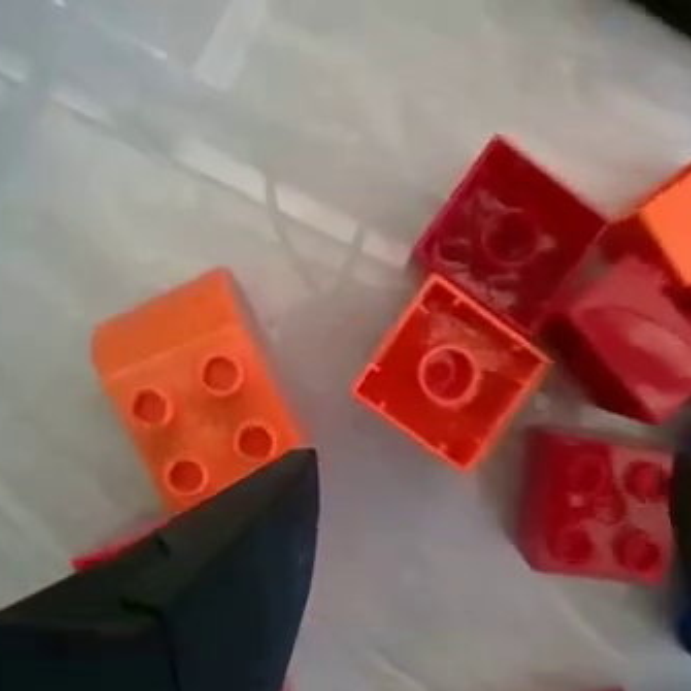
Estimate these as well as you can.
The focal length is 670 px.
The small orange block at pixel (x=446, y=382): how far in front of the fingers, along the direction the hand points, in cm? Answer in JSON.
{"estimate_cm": 3.9}
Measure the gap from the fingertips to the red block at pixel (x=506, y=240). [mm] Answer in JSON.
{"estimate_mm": 61}
